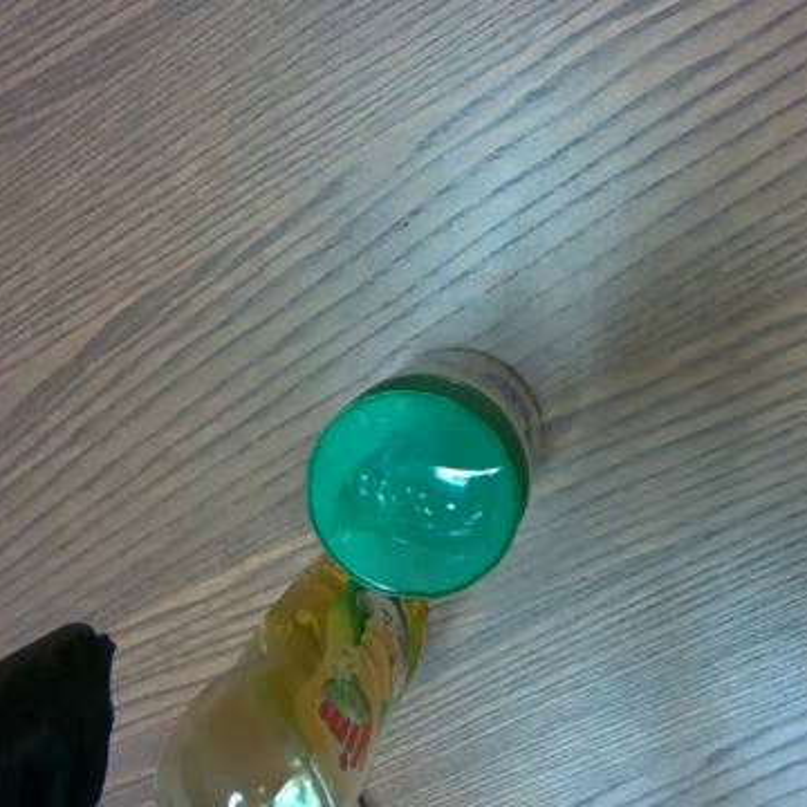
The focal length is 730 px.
Question: Sighting down the gripper, is the green-lidded jar within 2 cm of that line?
Answer: nope

Question: In the direction the gripper is pointing, how far off is the green-lidded jar? Reply in plain English.
Answer: The forward offset of the green-lidded jar from the gripper's fingertips along the tool axis is 11.2 cm.

